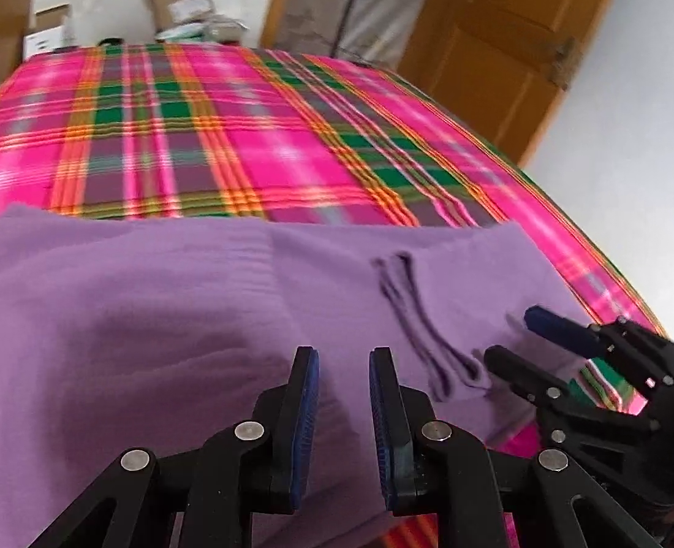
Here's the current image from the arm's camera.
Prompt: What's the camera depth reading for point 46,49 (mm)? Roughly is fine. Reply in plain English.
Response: Point 46,49 sits about 858 mm away.

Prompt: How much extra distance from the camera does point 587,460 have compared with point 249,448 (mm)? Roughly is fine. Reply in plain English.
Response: Close to 47 mm.

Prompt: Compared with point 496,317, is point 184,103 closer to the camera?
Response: No.

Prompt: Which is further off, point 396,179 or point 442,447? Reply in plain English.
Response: It's point 396,179.

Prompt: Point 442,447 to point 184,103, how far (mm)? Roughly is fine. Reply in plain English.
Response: approx 428 mm

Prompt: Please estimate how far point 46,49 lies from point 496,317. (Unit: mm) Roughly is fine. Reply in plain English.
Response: I'd say 1485 mm.

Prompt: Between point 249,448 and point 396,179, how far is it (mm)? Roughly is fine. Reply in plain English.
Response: Straight line: 341 mm.

